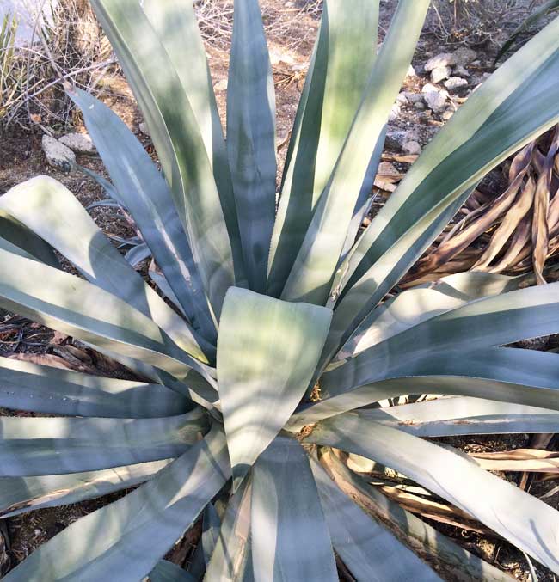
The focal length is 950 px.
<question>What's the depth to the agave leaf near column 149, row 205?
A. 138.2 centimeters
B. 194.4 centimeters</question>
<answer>B. 194.4 centimeters</answer>
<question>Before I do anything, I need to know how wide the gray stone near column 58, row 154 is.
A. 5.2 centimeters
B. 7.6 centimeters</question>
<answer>B. 7.6 centimeters</answer>
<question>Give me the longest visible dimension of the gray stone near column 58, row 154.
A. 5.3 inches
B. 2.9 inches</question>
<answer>A. 5.3 inches</answer>
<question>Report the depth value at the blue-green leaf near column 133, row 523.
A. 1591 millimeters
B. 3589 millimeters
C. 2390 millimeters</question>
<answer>A. 1591 millimeters</answer>
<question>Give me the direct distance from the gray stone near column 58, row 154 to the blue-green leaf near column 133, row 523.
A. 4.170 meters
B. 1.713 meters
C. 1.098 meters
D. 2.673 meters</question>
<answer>B. 1.713 meters</answer>
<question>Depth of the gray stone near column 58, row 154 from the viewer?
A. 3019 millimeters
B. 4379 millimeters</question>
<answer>A. 3019 millimeters</answer>
